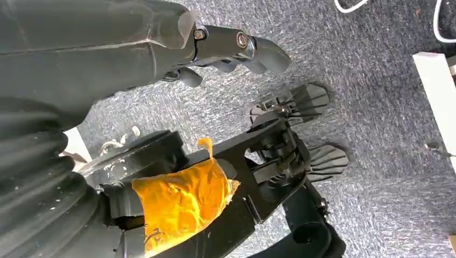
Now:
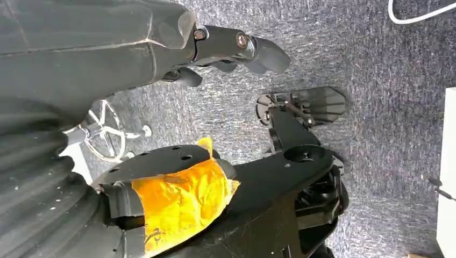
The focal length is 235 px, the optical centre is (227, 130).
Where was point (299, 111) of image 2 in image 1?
[288, 112]
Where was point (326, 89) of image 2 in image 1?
[307, 86]
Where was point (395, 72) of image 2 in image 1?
[362, 53]
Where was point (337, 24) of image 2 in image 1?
[299, 28]
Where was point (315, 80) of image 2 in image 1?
[295, 81]
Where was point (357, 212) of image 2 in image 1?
[377, 200]
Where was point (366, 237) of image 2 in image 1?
[396, 226]
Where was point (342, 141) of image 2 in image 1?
[337, 130]
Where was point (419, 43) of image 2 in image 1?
[373, 23]
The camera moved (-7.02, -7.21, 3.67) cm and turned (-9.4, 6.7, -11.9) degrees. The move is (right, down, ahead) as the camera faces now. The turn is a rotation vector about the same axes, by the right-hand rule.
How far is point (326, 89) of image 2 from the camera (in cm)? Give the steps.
In image 1: (307, 86)
Lens distortion: small
Corrected for the turn = (307, 86) rotated by (9.4, -6.7, 11.9) degrees = (291, 62)
Disparity in x = 291 - 326 = -35 px
Pixels from centre = 291 - 227 = 64 px
Depth = (focal length × move right - pixels from centre × move ahead) / disparity = (235 × (-7.02) - 64 × 3.67) / (-35) = (-1649.7 - 234.88) / (-35) = -1884.58 / (-35) = 53.8 cm
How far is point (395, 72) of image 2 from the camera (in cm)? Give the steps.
In image 1: (362, 53)
Lens distortion: small
Corrected for the turn = (362, 53) rotated by (9.4, -6.7, 11.9) degrees = (351, 42)
Disparity in x = 351 - 395 = -44 px
Pixels from centre = 351 - 227 = 124 px
Depth = (focal length × move right - pixels from centre × move ahead) / disparity = (235 × (-7.02) - 124 × 3.67) / (-44) = (-1649.7 - 455.08) / (-44) = -2104.78 / (-44) = 47.8 cm
